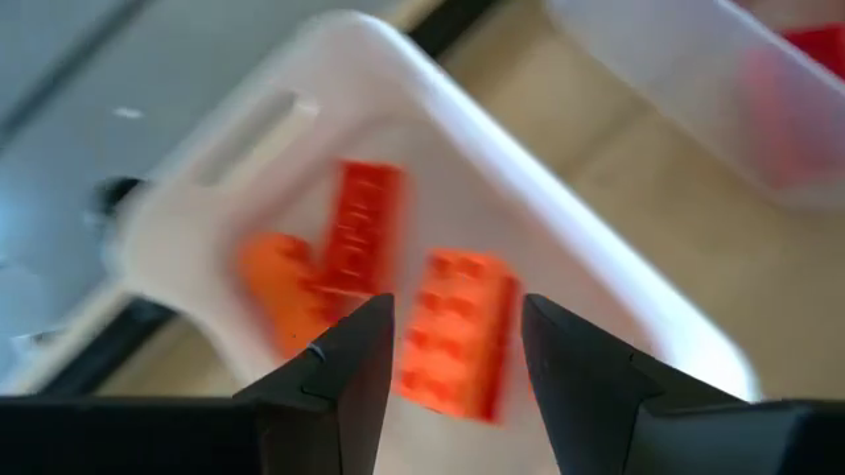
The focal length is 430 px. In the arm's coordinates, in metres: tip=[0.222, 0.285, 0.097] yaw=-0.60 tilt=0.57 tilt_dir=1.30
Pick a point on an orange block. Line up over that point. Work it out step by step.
Orange block: at (456, 337)
Where the gripper would land: (483, 317)
Gap right in the picture ≈ -0.011 m
Gap up in the picture ≈ -0.007 m
Picture right, in the arm's axes = (cos(yaw), sin(yaw)) = (cos(-0.60), sin(-0.60)) = (0.825, -0.565)
Picture up, in the arm's axes = (-sin(yaw), cos(yaw)) = (0.565, 0.825)
Move = gap right × picture right + gap up × picture up = -0.011 × (0.825, -0.565) + (-0.007) × (0.565, 0.825) = (-0.013, 0.000) m
Target = tip + move = (0.222, 0.285) + (-0.013, 0.000) = (0.209, 0.285) m
Distance to move = √((-0.013)² + 0.000²) = 0.013 m
Lined up before moving (within 0.02 m)? 0.013 < 0.02, so yes
